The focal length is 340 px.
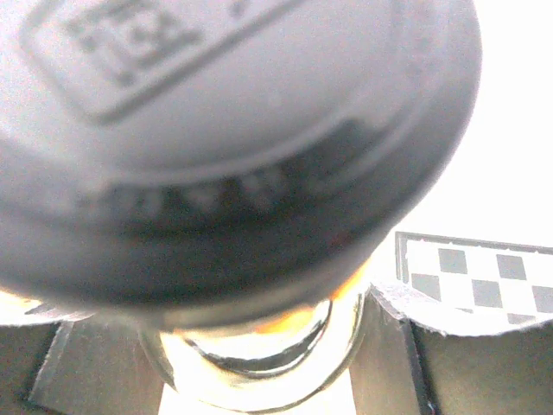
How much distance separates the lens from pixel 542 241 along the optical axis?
0.416m

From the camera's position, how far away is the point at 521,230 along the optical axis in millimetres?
422

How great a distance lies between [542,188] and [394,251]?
0.185 metres

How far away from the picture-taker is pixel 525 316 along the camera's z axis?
377 mm

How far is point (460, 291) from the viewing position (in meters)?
0.387

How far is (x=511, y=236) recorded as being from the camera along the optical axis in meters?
0.418

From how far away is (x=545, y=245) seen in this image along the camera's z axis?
0.415 m

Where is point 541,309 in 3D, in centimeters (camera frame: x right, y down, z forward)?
(30.4, 11.3, 38.2)

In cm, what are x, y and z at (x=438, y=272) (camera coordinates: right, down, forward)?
(19.2, 7.4, 39.5)

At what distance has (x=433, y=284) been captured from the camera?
1.279ft

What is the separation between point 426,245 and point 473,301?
8.0cm

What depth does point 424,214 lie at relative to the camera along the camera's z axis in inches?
16.81

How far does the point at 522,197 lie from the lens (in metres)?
0.386

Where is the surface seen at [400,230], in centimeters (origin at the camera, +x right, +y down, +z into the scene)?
(15.5, 2.6, 41.7)
